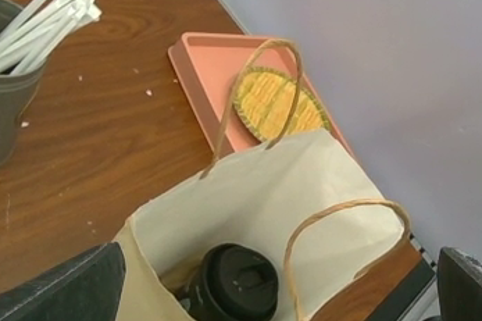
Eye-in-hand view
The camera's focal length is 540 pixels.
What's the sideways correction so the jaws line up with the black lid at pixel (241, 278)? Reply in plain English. The lateral move that lines the hand up with the black lid at pixel (241, 278) is 0.055 m left.
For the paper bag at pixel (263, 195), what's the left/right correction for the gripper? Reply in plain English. Laterally, the paper bag at pixel (263, 195) lies away from the gripper tips by 0.033 m left.
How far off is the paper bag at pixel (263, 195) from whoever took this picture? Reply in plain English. Seen from the camera, the paper bag at pixel (263, 195) lies at a depth of 0.524 m.
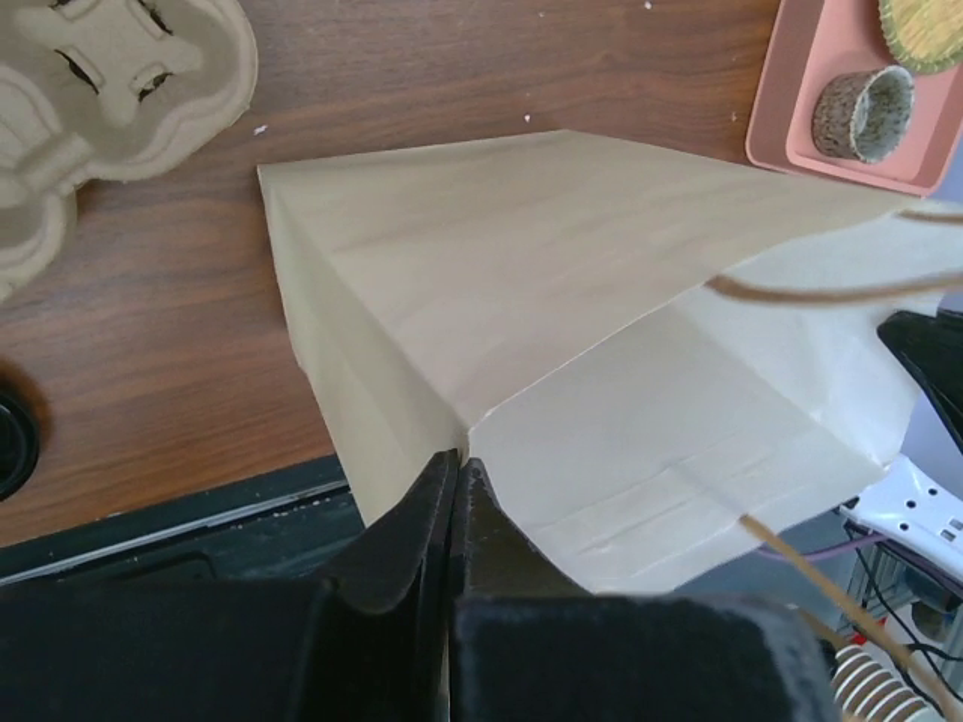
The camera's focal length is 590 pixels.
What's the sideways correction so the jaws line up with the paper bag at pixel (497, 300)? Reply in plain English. The lateral move that lines the hand up with the paper bag at pixel (497, 300) is 0.010 m right.
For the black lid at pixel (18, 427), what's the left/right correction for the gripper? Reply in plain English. Laterally, the black lid at pixel (18, 427) lies away from the gripper tips by 0.259 m left.
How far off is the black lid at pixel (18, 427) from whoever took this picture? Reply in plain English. Seen from the camera, the black lid at pixel (18, 427) lies at a depth of 0.328 m.
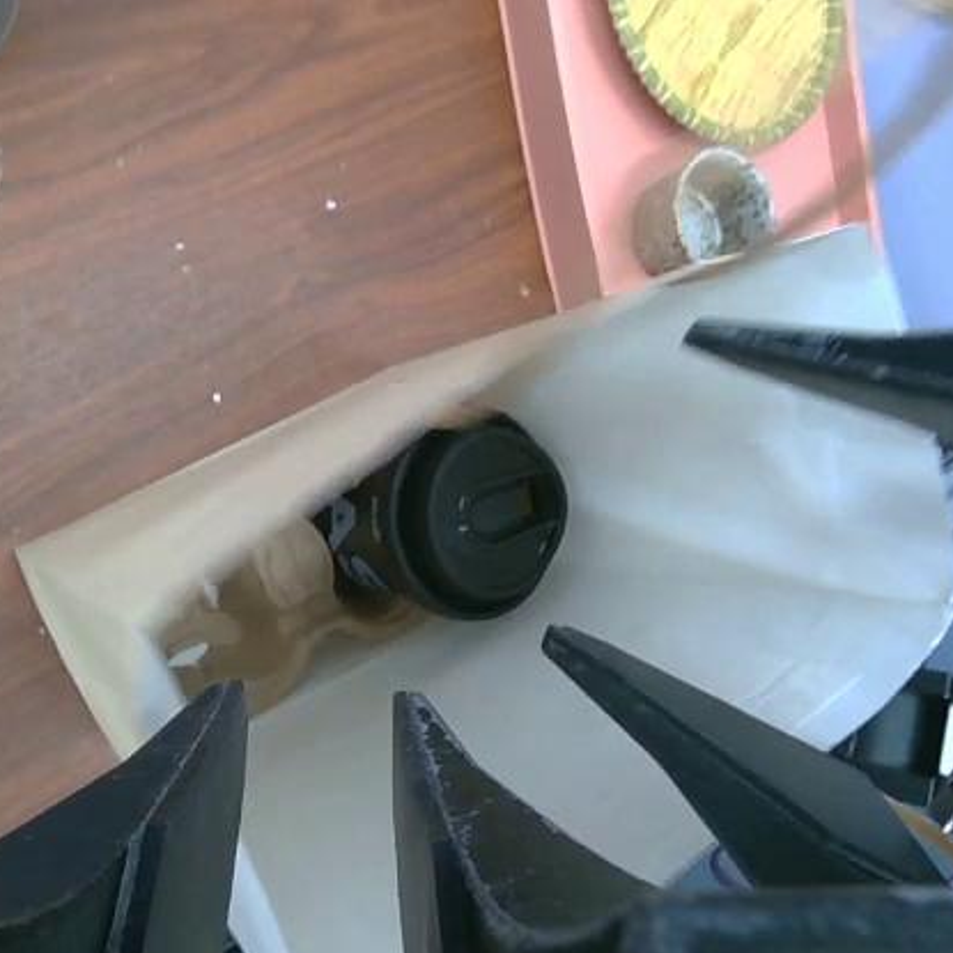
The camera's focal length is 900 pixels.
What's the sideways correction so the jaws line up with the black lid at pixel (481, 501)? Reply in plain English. The lateral move that lines the hand up with the black lid at pixel (481, 501) is 0.055 m right.
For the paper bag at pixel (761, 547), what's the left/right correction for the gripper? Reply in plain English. Laterally, the paper bag at pixel (761, 547) lies away from the gripper tips by 0.141 m right.
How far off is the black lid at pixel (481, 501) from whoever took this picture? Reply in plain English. Seen from the camera, the black lid at pixel (481, 501) lies at a depth of 0.358 m.
